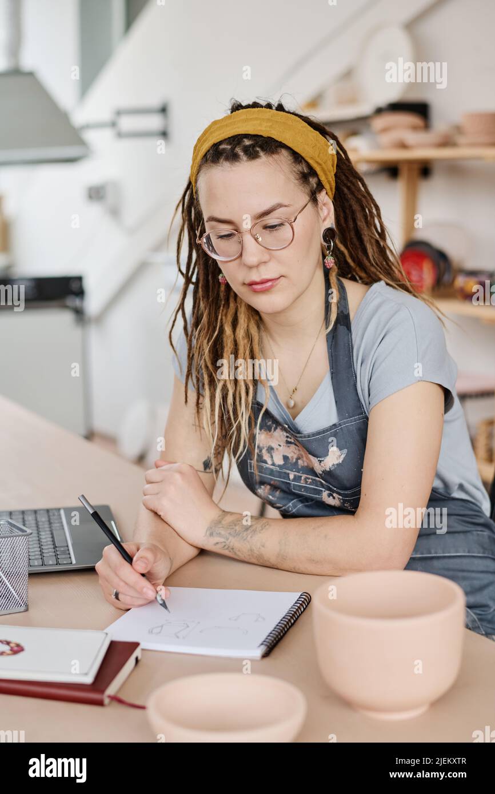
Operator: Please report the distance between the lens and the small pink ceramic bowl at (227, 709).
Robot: around 1.06 m
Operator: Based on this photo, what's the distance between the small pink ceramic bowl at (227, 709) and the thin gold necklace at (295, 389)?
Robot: around 0.59 m
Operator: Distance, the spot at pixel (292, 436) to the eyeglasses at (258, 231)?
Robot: around 0.25 m
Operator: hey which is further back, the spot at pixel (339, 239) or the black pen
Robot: the spot at pixel (339, 239)
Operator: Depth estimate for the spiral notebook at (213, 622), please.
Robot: around 1.29 m
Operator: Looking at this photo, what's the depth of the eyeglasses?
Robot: around 1.46 m
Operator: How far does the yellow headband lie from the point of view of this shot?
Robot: around 1.49 m
